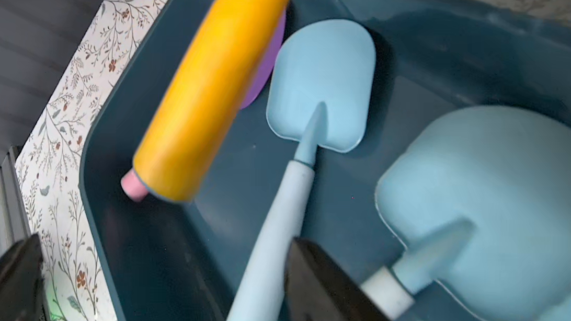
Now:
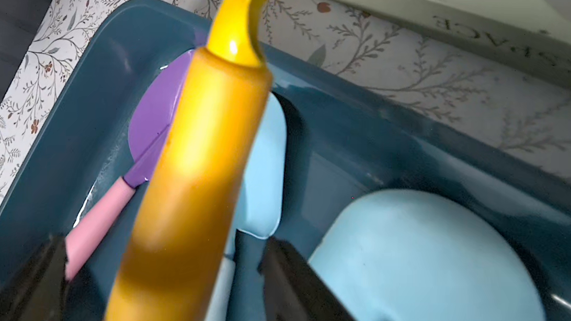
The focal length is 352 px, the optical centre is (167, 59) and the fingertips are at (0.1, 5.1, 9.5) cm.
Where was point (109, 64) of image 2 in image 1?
[197, 0]
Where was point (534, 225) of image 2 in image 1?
out of view
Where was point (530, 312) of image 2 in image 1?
out of view
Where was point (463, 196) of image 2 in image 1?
[559, 108]
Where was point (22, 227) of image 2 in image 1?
[111, 141]
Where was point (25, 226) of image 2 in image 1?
[114, 139]
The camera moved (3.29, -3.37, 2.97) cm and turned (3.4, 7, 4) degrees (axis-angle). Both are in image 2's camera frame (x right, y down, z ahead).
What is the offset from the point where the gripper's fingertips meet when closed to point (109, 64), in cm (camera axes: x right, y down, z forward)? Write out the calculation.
Match in image 1: (197, 0)
Lens distortion: small, but non-square pixels can throw off triangulation
Estimated depth: about 29.2 cm
Right of the camera = (x - centre x) * depth / focal length = (109 - 167) * 29.2 / 352 = -4.8 cm
Down from the camera = (y - centre y) * depth / focal length = (64 - 59) * 29.2 / 352 = 0.4 cm
From the fingertips = (right, down, depth) - fingertips = (-4.8, 0.4, 29.2) - (0.1, 5.1, 9.5) = (-4.9, -4.7, 19.7) cm
Between the fingers? no
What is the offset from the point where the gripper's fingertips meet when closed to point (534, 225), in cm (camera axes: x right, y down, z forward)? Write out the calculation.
Match in image 1: out of view, so can't triangulate
Estimated depth: about 12.1 cm
Right of the camera: about 12.7 cm
Down from the camera: about 5.3 cm
From the fingertips = (right, down, depth) - fingertips = (12.7, 5.3, 12.1) - (0.1, 5.1, 9.5) = (12.6, 0.2, 2.6) cm
Between the fingers? no
